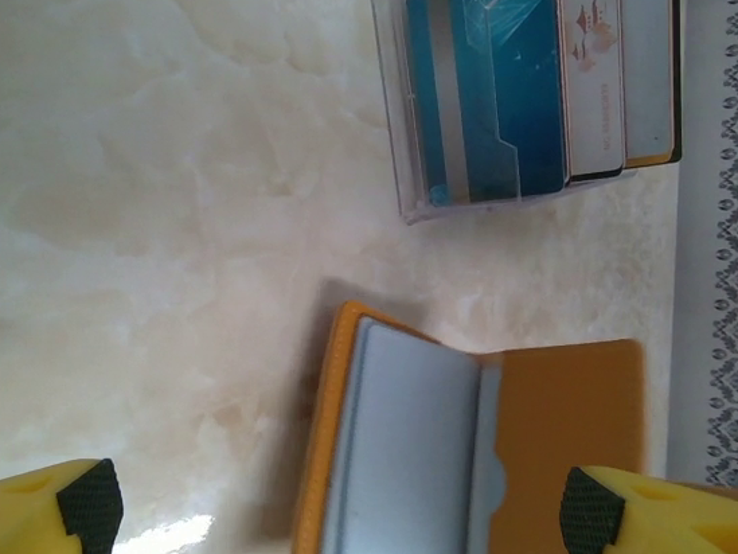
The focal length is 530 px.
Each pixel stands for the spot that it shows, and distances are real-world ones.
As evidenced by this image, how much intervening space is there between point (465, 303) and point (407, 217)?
65mm

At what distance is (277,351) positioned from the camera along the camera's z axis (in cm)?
17.8

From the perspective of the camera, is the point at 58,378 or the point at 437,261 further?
the point at 437,261

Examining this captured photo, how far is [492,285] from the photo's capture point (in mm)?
296

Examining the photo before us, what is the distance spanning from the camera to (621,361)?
0.182m

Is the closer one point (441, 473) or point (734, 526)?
point (734, 526)

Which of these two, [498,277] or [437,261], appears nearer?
[437,261]

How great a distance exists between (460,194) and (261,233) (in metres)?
0.093

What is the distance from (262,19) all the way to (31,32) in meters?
0.073

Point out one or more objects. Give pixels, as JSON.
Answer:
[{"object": "clear case", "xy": [399, 171]}]

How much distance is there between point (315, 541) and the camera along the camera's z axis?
162mm

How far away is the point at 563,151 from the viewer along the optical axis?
0.215 meters

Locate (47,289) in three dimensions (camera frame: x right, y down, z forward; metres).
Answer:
(-0.078, 0.003, 0.122)

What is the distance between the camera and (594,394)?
0.604ft

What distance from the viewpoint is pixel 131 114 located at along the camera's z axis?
5.44 inches

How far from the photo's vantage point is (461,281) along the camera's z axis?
0.887ft

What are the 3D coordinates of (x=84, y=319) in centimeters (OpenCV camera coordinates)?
(-7.2, 1.1, 12.9)

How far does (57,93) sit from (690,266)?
72.0cm
